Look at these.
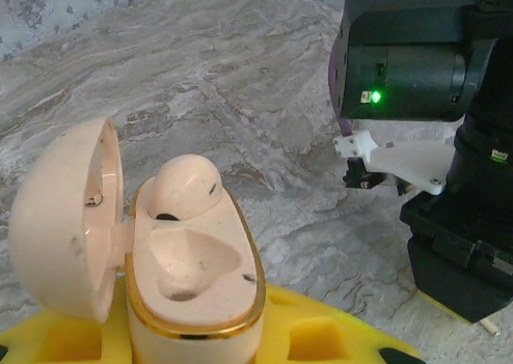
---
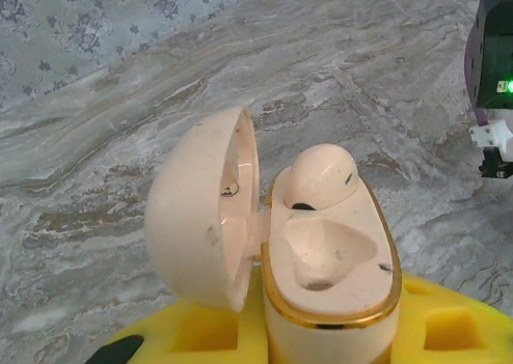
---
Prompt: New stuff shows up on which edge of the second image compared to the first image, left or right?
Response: left

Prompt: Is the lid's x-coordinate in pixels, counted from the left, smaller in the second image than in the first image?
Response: no

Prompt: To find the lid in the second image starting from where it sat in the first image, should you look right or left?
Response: right

